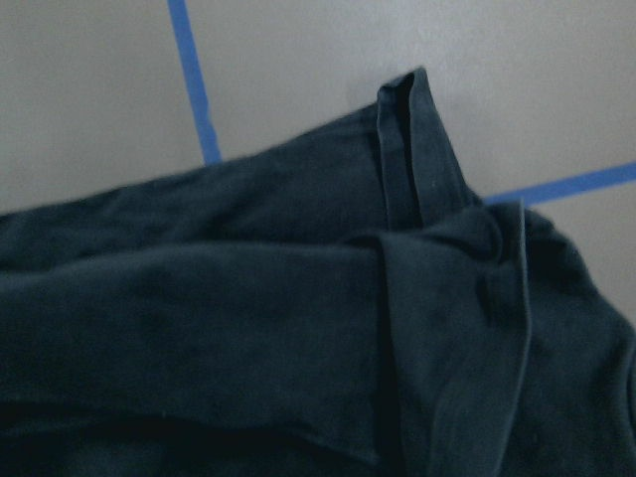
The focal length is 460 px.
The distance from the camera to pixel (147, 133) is 26 centimetres.
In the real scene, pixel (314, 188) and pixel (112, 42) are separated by 15 centimetres, point to point.
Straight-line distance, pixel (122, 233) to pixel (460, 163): 19 centimetres.
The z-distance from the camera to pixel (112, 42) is 27 centimetres.
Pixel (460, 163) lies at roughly 24 centimetres from the camera.
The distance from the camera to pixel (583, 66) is 24 centimetres.
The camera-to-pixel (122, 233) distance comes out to 26 centimetres.
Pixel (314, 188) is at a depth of 25 centimetres.
